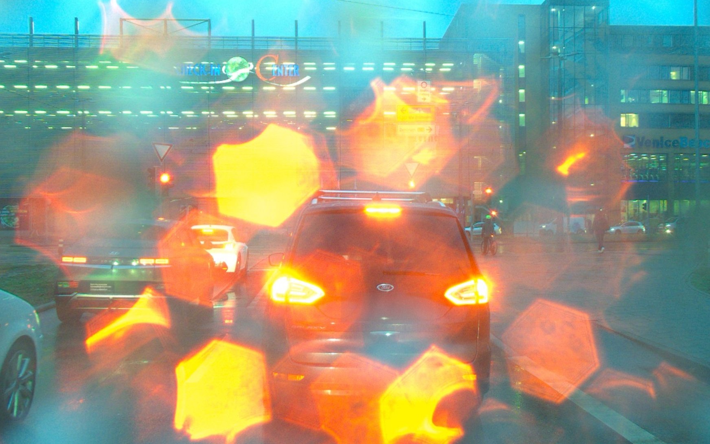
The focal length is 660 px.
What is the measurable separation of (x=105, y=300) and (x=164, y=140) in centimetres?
1701

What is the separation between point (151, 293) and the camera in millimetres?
9790

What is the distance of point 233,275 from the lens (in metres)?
17.8

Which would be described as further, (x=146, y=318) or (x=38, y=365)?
(x=146, y=318)

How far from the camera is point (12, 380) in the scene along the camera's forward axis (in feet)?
15.9

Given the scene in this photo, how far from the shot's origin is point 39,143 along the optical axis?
80.9 meters

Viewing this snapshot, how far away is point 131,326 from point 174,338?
63 cm

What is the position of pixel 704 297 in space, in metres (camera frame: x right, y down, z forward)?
(6.40, 1.32, 11.85)

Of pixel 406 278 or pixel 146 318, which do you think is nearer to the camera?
pixel 406 278

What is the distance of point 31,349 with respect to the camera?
5.00 m

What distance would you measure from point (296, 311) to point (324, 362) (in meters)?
0.44

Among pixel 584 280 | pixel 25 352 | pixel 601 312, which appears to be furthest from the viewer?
pixel 584 280

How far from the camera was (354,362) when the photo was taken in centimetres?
461

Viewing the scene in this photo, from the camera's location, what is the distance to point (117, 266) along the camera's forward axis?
9733mm

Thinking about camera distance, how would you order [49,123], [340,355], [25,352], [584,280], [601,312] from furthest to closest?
[49,123], [584,280], [601,312], [25,352], [340,355]

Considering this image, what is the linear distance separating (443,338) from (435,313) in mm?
181

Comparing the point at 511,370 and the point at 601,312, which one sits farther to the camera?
the point at 601,312

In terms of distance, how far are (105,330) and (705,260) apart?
1835cm

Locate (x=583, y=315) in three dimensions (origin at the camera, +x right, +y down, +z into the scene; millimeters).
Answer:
(3725, 1457, 10635)

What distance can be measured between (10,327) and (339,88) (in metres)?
23.0

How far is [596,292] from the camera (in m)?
13.2

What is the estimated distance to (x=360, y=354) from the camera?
4608mm

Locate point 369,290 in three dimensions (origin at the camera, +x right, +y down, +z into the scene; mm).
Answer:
(99, 461, 4674)
